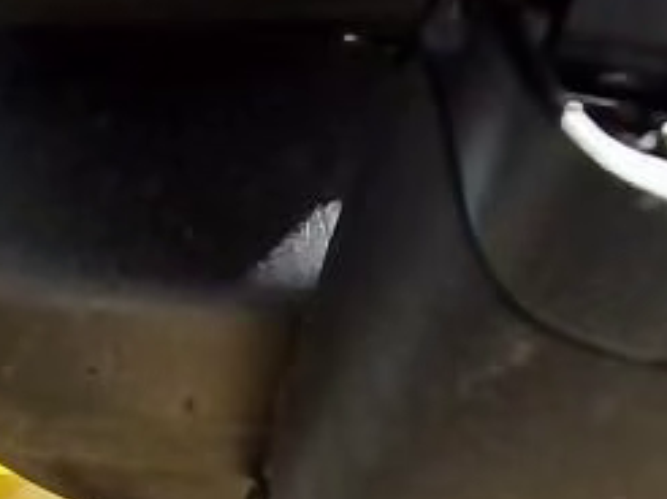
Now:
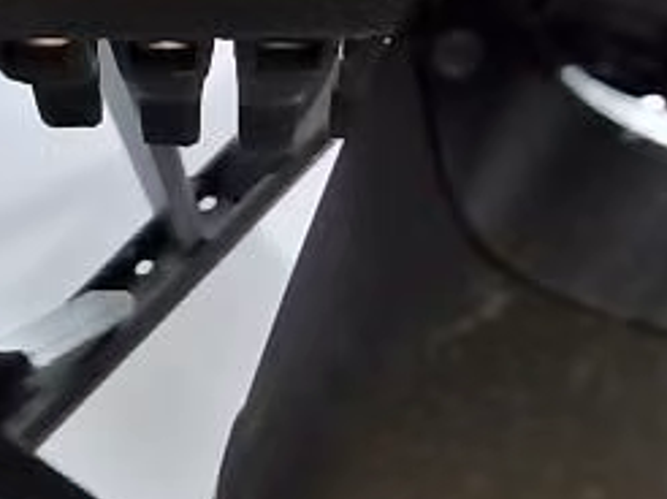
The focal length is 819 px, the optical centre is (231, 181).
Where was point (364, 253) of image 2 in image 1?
on the gripper
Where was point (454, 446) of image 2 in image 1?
on the gripper
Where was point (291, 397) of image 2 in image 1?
on the gripper
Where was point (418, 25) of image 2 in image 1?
on the gripper
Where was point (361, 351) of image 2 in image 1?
on the gripper
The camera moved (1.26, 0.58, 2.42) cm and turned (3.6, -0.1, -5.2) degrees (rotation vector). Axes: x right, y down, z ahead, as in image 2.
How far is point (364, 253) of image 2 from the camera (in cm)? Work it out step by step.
Same point in image 1: it moves with the camera, so can't triangulate
Depth by eye ≈ 6.7 cm
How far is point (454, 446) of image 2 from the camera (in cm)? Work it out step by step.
Same point in image 1: it moves with the camera, so can't triangulate
Depth by eye ≈ 6.5 cm
